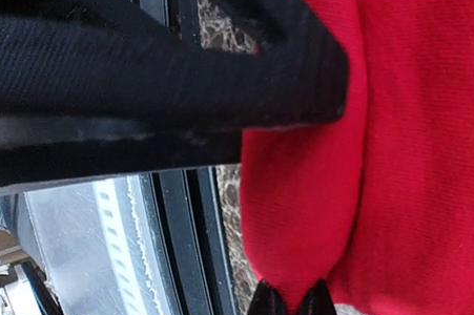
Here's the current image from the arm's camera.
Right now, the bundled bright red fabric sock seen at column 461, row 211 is 4.3cm from the gripper tips.
